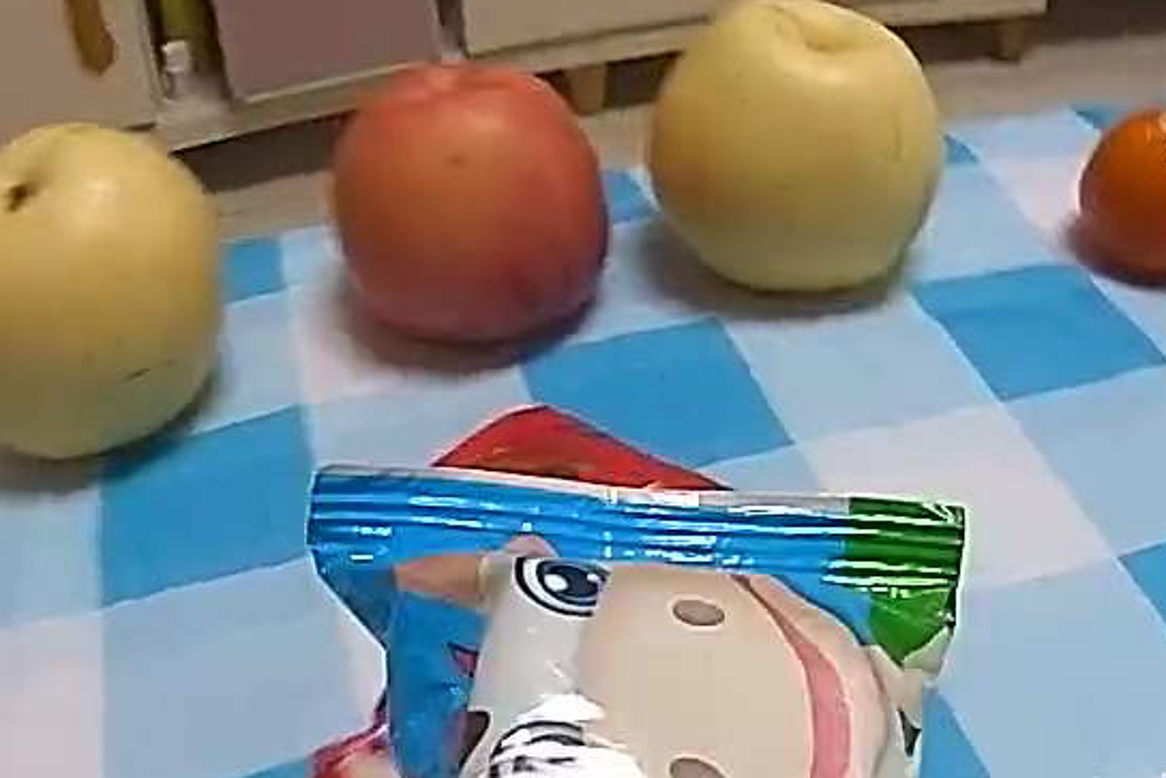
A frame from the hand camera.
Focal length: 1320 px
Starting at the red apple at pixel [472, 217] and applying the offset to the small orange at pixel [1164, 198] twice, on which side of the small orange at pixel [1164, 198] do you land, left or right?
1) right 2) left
1) right
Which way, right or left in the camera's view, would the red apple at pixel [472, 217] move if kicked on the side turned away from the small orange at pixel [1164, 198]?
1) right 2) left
1) right
